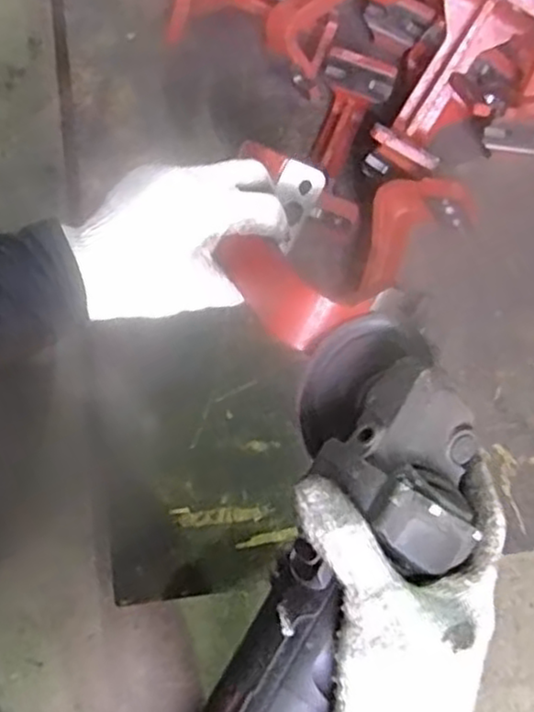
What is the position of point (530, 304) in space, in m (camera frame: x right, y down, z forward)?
(0.262, -0.052, 0.745)

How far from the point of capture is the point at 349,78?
742mm

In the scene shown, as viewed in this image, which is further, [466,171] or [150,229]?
[466,171]

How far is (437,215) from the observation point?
714 mm

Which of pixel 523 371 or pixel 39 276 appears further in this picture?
pixel 523 371

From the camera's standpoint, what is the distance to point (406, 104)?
0.726m

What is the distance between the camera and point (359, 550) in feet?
1.067

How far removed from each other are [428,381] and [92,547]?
395 mm

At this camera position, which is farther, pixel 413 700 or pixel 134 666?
pixel 134 666

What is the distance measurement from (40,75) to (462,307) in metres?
0.615

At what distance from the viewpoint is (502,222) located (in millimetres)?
761

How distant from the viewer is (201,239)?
409 millimetres

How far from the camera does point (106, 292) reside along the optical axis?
0.413m

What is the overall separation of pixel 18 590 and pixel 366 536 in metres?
0.554

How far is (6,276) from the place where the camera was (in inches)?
15.03

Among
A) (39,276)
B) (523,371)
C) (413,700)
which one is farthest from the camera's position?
(523,371)

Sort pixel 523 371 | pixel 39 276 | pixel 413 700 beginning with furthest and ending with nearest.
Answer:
pixel 523 371 > pixel 39 276 > pixel 413 700

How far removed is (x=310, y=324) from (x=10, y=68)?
734 millimetres

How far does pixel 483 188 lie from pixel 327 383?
460mm

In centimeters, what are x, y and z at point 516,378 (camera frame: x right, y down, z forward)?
(24.0, 2.1, 72.6)

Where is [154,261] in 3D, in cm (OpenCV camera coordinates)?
(-6.5, -5.5, 41.0)

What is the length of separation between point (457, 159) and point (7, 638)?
69.2 centimetres

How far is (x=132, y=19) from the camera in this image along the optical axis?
81.2cm
